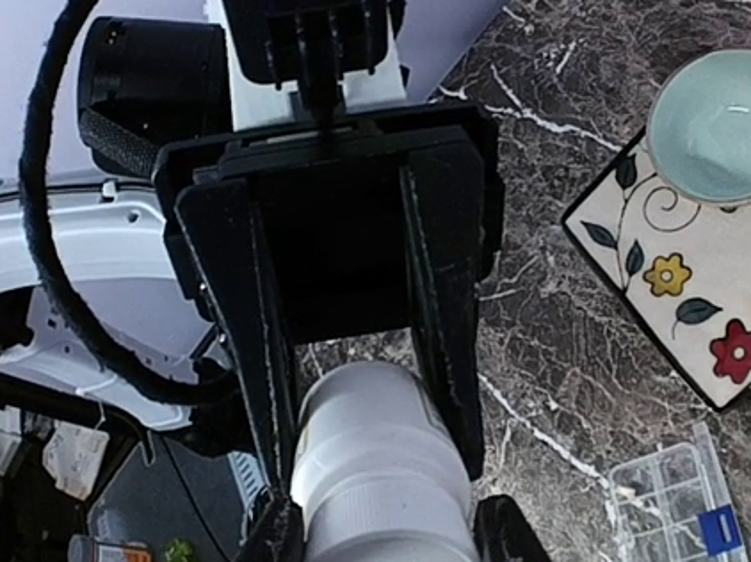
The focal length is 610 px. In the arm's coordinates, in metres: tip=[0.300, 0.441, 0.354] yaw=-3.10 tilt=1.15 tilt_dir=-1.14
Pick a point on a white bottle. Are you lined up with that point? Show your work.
White bottle: pixel (379, 484)
Where the gripper would land if it went straight down: (391, 523)
Gap right in the image ≈ 0.006 m
Gap up in the image ≈ 0.006 m
Image right, in the arm's axes = (cos(yaw), sin(yaw)) = (cos(-3.10), sin(-3.10)) = (-0.999, -0.042)
Image up, in the arm's axes = (-sin(yaw), cos(yaw)) = (0.042, -0.999)
Move = gap right × image right + gap up × image up = 0.006 × (-0.999, -0.042) + 0.006 × (0.042, -0.999) = (-0.006, -0.006) m
Goal = tip + move = (0.300, 0.441) + (-0.006, -0.006) = (0.294, 0.435) m
Distance to move = √((-0.006)² + (-0.006)²) = 0.008 m
Lined up (within 0.02 m)? 0.008 < 0.02, so yes
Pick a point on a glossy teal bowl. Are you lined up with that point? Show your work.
Glossy teal bowl: pixel (732, 116)
Where the gripper would land if it went straight down: (391, 523)
Gap right in the image ≈ 0.068 m
Gap up in the image ≈ 0.257 m
Image right, in the arm's axes = (cos(yaw), sin(yaw)) = (cos(-3.10), sin(-3.10)) = (-0.999, -0.042)
Image up, in the arm's axes = (-sin(yaw), cos(yaw)) = (0.042, -0.999)
Move = gap right × image right + gap up × image up = 0.068 × (-0.999, -0.042) + 0.257 × (0.042, -0.999) = (-0.057, -0.260) m
Goal = tip + move = (0.300, 0.441) + (-0.057, -0.260) = (0.243, 0.181) m
Distance to move = √((-0.057)² + (-0.260)²) = 0.266 m
Lined up (within 0.02 m)? 0.266 ≥ 0.02, so no
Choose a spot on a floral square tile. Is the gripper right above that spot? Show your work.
Floral square tile: pixel (723, 285)
Where the gripper would land if it went straight down: (391, 523)
Gap right in the image ≈ 0.020 m
Gap up in the image ≈ 0.153 m
Image right, in the arm's axes = (cos(yaw), sin(yaw)) = (cos(-3.10), sin(-3.10)) = (-0.999, -0.042)
Image up, in the arm's axes = (-sin(yaw), cos(yaw)) = (0.042, -0.999)
Move = gap right × image right + gap up × image up = 0.020 × (-0.999, -0.042) + 0.153 × (0.042, -0.999) = (-0.014, -0.154) m
Goal = tip + move = (0.300, 0.441) + (-0.014, -0.154) = (0.286, 0.287) m
Distance to move = √((-0.014)² + (-0.154)²) = 0.155 m
Lined up (within 0.02 m)? 0.155 ≥ 0.02, so no
